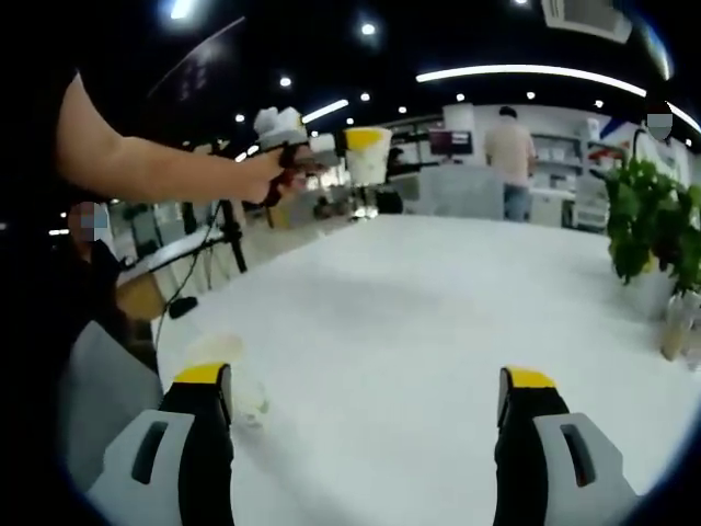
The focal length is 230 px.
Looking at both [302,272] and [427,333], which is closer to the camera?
[427,333]

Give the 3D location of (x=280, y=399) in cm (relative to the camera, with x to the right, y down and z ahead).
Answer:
(-10.2, 16.7, 24.4)

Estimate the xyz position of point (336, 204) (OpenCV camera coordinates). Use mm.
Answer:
(-643, -1583, 5725)

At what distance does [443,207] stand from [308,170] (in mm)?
896

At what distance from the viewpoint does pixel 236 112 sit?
3.139 m

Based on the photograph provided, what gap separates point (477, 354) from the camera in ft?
0.886

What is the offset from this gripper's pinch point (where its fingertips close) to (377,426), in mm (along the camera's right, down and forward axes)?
(5, 112, 73)

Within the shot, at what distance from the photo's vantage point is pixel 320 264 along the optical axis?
2.215 feet

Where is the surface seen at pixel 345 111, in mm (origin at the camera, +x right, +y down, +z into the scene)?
(-397, -3724, 4641)

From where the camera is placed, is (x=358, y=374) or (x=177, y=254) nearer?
(x=358, y=374)

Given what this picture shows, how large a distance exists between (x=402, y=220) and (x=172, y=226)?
19.986 feet

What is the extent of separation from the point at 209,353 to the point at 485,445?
293mm

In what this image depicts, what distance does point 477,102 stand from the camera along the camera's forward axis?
357.1cm

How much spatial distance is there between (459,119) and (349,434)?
5.475m

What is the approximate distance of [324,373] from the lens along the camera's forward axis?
285 millimetres

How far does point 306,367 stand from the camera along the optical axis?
0.971 ft

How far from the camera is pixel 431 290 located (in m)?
0.448

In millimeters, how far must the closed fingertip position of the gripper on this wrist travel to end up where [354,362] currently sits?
189

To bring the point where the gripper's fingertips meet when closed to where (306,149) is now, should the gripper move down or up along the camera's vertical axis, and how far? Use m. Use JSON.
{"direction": "up", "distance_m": 0.215}

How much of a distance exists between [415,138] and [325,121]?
90.46 inches

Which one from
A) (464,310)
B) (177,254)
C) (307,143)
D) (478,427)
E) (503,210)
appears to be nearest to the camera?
(478,427)

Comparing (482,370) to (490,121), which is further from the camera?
(490,121)

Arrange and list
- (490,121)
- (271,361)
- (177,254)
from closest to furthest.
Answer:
(271,361) → (177,254) → (490,121)

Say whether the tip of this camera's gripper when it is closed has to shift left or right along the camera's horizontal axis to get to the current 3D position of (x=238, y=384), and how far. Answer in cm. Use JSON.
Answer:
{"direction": "left", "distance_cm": 12.5}

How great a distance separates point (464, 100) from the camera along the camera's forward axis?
3693 mm

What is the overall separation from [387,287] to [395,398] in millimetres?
276

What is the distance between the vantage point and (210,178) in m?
0.237
